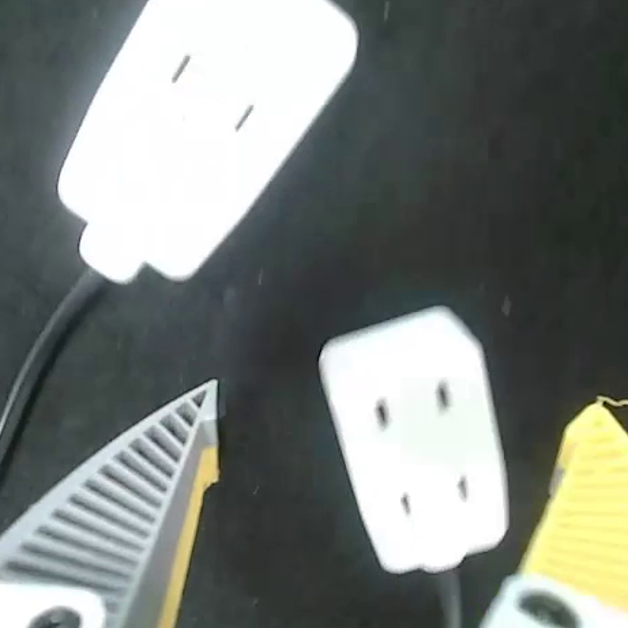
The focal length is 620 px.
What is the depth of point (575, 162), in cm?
12.1
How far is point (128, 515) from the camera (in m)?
0.092
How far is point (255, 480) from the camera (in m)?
0.144
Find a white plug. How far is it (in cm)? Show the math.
Pixel: (222, 74)
Edge pixels: (115, 63), (272, 178)
Apparent size = √((272 - 115)² + (178 - 63)²) = 195 px
Physical size ≈ 3.0 cm
Depth = focal length · physical size / apparent size = 620 · 3.0 / 195 = 9.5 cm
